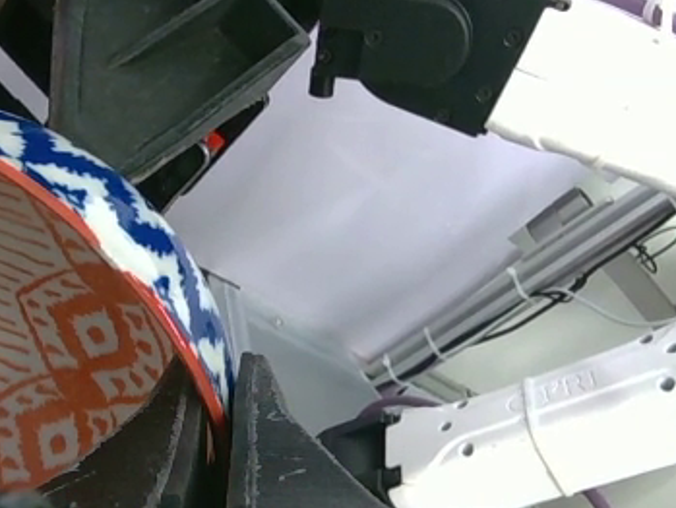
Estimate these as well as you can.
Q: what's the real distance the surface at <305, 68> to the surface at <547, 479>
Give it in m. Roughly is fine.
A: Around 0.33 m
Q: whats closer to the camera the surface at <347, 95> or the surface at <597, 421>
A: The surface at <597, 421>
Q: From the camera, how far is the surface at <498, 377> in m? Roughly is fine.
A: Around 0.83 m
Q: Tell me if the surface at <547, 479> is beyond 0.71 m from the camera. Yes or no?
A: No
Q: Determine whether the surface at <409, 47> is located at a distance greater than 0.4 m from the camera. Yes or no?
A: No
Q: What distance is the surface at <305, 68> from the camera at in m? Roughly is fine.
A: Around 0.56 m
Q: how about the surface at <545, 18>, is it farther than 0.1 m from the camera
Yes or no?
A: Yes
